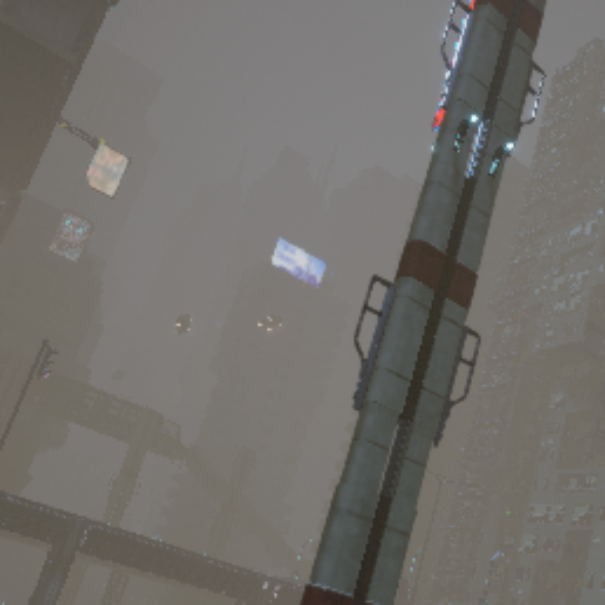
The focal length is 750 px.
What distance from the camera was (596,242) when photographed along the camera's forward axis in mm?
75572

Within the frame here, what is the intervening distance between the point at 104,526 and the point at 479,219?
37619 mm

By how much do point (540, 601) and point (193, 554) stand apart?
34.3 metres

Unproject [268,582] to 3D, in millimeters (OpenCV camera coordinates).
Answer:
(-2297, 20157, 51410)

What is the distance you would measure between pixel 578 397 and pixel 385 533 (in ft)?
199

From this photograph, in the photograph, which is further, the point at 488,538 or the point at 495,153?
the point at 488,538

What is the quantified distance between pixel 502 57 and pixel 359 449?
40.4 feet

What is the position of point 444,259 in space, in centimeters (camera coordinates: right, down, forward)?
(376, -99, 1960)

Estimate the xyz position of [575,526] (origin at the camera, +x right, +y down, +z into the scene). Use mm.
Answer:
(24852, 20383, 63739)

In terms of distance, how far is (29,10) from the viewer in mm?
49300

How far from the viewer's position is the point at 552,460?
70502mm

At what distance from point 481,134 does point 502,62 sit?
2.39m

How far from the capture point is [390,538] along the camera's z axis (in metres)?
16.9

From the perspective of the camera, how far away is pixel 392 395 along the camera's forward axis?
17.9m

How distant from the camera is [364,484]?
55.7 ft

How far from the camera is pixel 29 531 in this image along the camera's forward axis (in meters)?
45.1

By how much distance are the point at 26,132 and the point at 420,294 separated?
49345 millimetres

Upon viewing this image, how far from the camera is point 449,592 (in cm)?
7030

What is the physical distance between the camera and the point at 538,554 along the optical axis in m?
66.0
